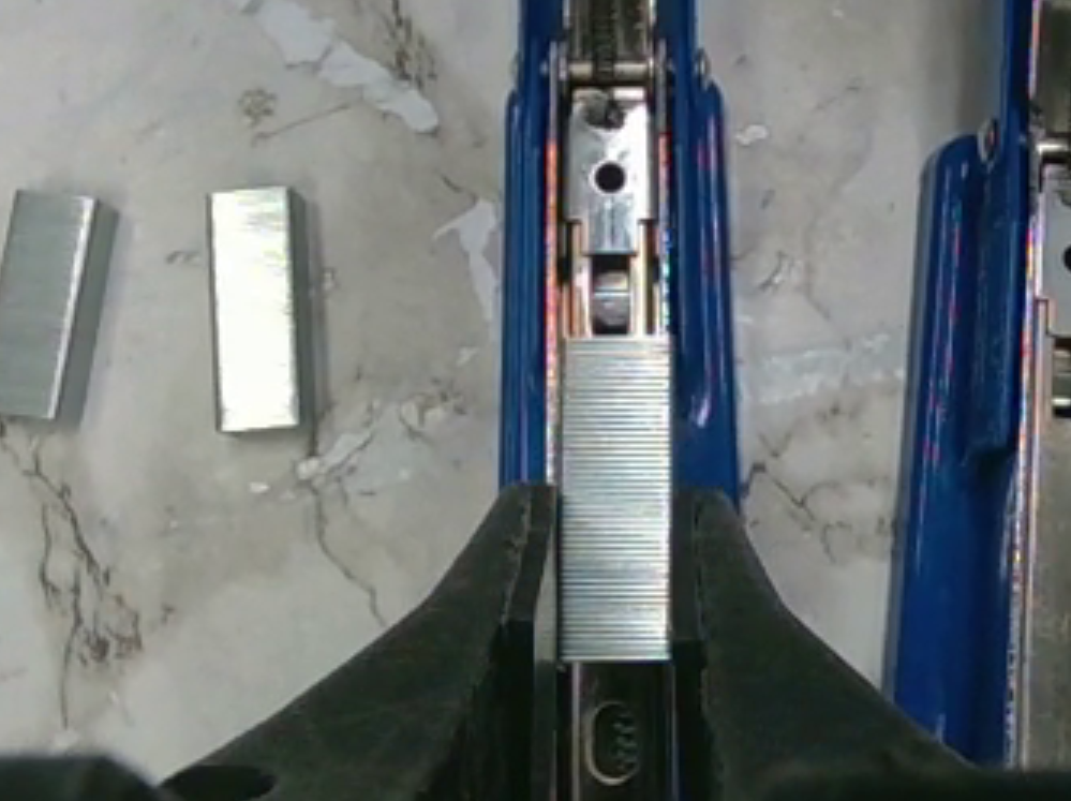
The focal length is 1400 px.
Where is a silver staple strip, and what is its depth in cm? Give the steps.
Location: (609, 365)
Edge pixels: (561, 498), (670, 498)
Apparent span = 670 − 561 = 109 px
Real span ≈ 1.1 cm
Depth = focal length × real span / apparent span = 1400 × 1.1 / 109 = 14.1 cm
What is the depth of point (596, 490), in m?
0.145
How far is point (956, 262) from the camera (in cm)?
19.8
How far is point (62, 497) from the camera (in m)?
0.203
